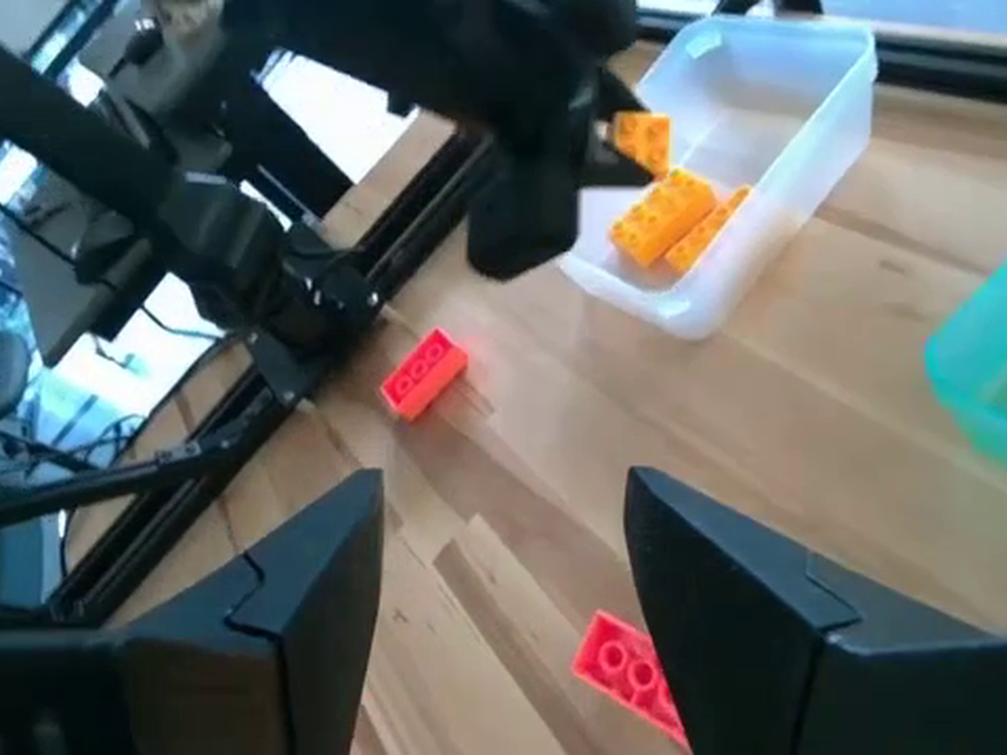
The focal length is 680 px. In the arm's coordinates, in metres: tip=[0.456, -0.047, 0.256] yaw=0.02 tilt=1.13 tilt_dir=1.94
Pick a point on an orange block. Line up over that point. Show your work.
Orange block: pixel (640, 128)
Going straight down, the gripper lands at: (846, 735)
Offset right in the image: about 0.009 m (as if seen from straight overhead; perspective puts the point's pixel left of the landing spot)
Offset up in the image: about 0.281 m
Image right, in the arm's axes = (cos(yaw), sin(yaw)) = (cos(0.02), sin(0.02)) = (1.000, 0.020)
Image up, in the arm's axes = (-sin(yaw), cos(yaw)) = (-0.020, 1.000)
Move = offset right * image right + offset up * image up = 0.009 * (1.000, 0.020) + 0.281 * (-0.020, 1.000) = (0.003, 0.281) m
New position = tip + move = (0.456, -0.047) + (0.003, 0.281) = (0.459, 0.234) m
Length of the move = sqrt(0.003^2 + 0.281^2) = 0.281 m
Already lined up (within 0.02 m)? 0.281 >= 0.02, so no
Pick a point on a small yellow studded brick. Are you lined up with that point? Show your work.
Small yellow studded brick: pixel (678, 202)
Going straight down, the gripper lands at: (846, 735)
Offset right in the image: about 0.004 m
Offset up in the image: about 0.304 m
Image right, in the arm's axes = (cos(yaw), sin(yaw)) = (cos(0.02), sin(0.02)) = (1.000, 0.020)
Image up, in the arm's axes = (-sin(yaw), cos(yaw)) = (-0.020, 1.000)
Move = offset right * image right + offset up * image up = 0.004 * (1.000, 0.020) + 0.304 * (-0.020, 1.000) = (-0.002, 0.304) m
New position = tip + move = (0.456, -0.047) + (-0.002, 0.304) = (0.454, 0.257) m
Length of the move = sqrt((-0.002)^2 + 0.304^2) = 0.304 m
Lined up (within 0.02 m)? 0.304 >= 0.02, so no
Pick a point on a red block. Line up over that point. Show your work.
Red block: pixel (431, 365)
Going straight down, the gripper lands at: (846, 735)
Offset right in the image: about -0.191 m
Offset up in the image: about 0.257 m
Image right, in the arm's axes = (cos(yaw), sin(yaw)) = (cos(0.02), sin(0.02)) = (1.000, 0.020)
Image up, in the arm's axes = (-sin(yaw), cos(yaw)) = (-0.020, 1.000)
Move = offset right * image right + offset up * image up = -0.191 * (1.000, 0.020) + 0.257 * (-0.020, 1.000) = (-0.196, 0.253) m
New position = tip + move = (0.456, -0.047) + (-0.196, 0.253) = (0.260, 0.206) m
Length of the move = sqrt((-0.196)^2 + 0.253^2) = 0.320 m
Already lined up (within 0.02 m)? 0.320 >= 0.02, so no
